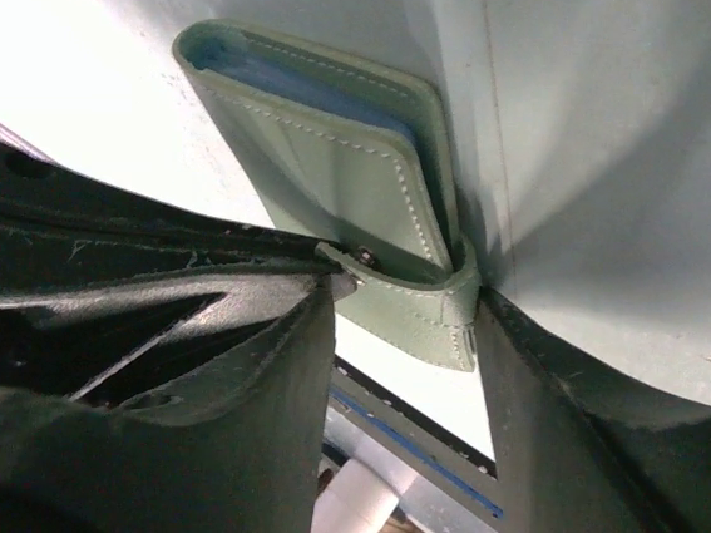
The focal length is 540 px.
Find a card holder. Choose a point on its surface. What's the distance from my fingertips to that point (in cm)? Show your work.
Where the fingertips would meet: pixel (405, 296), depth ≈ 14.9 cm
Card holder: pixel (330, 122), depth ≈ 10.7 cm
Ahead = object depth − fingertip depth = 10.7 − 14.9 = -4.2 cm
Right of the fingertips ≈ -1.5 cm
Down from the fingertips ≈ -3.9 cm
Straight-line distance = √(ahead² + right² + down²) = √((-4.2)² + (-1.5)² + (-3.9)²) = 5.9 cm
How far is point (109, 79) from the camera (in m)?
0.226
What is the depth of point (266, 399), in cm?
8.5
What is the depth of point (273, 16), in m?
0.119
